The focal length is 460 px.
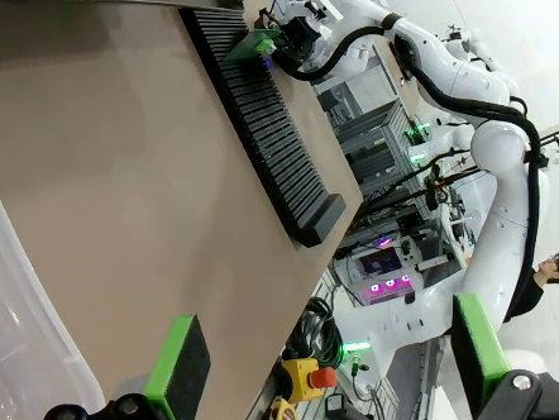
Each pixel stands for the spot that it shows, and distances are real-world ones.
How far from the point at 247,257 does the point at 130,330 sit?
0.776 feet

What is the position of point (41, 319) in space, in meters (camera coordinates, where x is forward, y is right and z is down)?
(0.254, -0.149, 0.069)

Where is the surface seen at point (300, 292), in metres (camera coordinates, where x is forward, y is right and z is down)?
(0.716, 0.032, 0.131)

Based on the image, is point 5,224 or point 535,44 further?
point 535,44

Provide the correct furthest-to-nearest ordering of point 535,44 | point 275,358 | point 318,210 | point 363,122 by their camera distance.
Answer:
point 535,44, point 363,122, point 318,210, point 275,358

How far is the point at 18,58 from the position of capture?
0.389m

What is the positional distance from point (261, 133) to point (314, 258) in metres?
0.233

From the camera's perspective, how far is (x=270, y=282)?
2.145 feet

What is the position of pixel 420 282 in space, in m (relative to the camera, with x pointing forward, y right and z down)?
(2.786, 0.886, 0.468)

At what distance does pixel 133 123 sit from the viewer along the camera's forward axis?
51.6 cm

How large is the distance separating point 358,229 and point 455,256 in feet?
2.120

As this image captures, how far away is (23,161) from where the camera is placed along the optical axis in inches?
14.58

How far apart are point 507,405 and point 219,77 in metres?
0.674

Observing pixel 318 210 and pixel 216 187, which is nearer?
pixel 216 187

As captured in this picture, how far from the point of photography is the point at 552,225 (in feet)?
13.512

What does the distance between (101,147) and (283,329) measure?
35.5cm

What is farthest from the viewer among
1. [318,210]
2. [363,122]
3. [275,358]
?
[363,122]

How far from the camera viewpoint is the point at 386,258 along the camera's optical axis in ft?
9.351

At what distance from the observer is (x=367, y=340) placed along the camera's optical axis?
965 millimetres

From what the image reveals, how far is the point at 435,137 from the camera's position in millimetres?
2667

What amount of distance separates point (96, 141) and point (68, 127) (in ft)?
0.121

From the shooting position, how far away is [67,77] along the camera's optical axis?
17.43 inches

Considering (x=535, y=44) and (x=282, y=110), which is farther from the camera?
(x=535, y=44)
